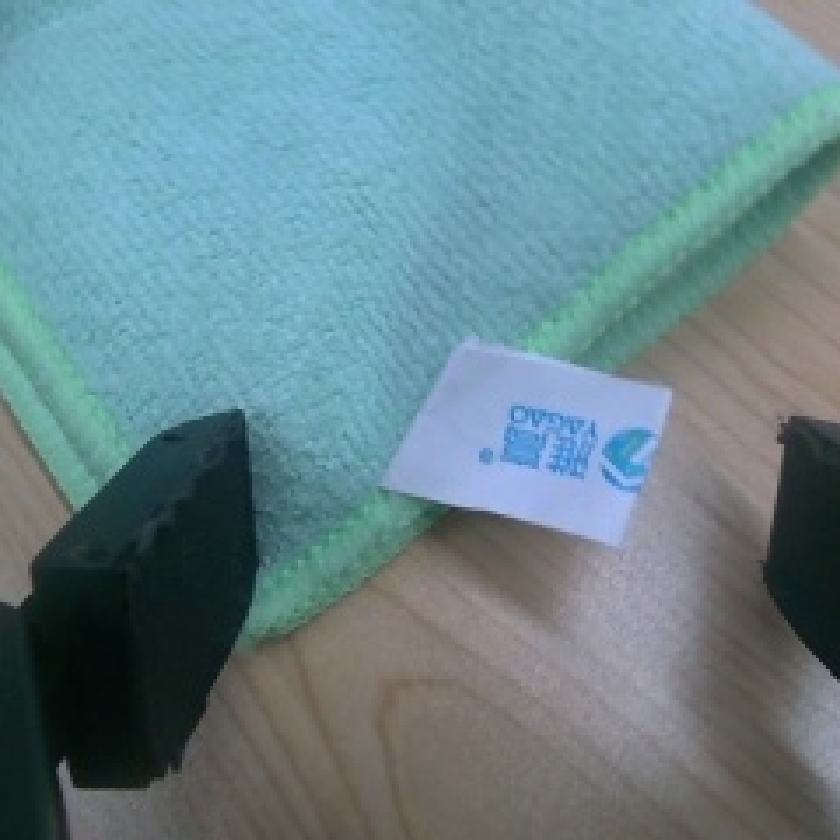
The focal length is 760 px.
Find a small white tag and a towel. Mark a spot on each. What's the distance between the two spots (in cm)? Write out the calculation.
Small white tag: pixel (533, 435), depth ~ 10.4 cm
Towel: pixel (239, 197), depth ~ 12.4 cm
Gap in the image plane ~ 5.9 cm
Depth gap = 12.4 - 10.4 = 2.0 cm
Distance = sqrt(gap in the image plane**2 + depth gap**2) = sqrt(5.9**2 + 2.0**2) = 6.2 cm
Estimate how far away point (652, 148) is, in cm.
11.0
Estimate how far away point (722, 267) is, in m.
0.123
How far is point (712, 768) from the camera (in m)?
0.098
